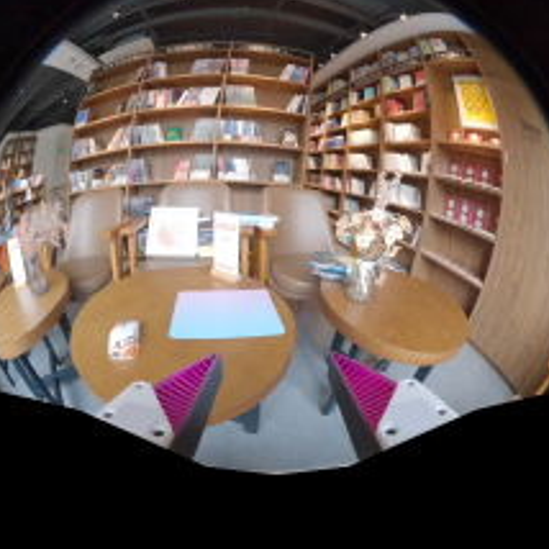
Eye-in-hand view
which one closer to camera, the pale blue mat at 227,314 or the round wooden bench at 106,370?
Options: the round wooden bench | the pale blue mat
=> the round wooden bench
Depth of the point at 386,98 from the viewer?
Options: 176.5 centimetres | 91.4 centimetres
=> 176.5 centimetres
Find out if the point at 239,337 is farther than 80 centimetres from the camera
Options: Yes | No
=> No
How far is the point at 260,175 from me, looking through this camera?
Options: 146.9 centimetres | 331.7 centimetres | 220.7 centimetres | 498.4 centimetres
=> 220.7 centimetres
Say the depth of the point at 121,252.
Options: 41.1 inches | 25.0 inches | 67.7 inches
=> 41.1 inches
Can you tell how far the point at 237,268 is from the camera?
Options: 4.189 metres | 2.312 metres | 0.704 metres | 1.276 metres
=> 0.704 metres
